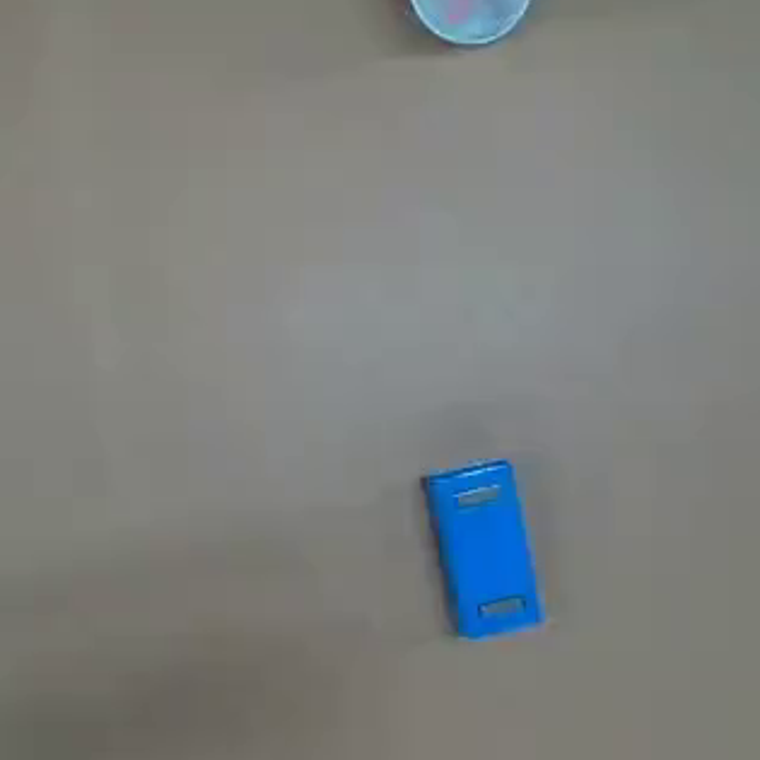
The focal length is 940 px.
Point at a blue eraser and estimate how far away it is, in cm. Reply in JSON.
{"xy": [483, 548], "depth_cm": 59.8}
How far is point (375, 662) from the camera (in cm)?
63.1
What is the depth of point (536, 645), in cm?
63.2
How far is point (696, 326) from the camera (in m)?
0.621
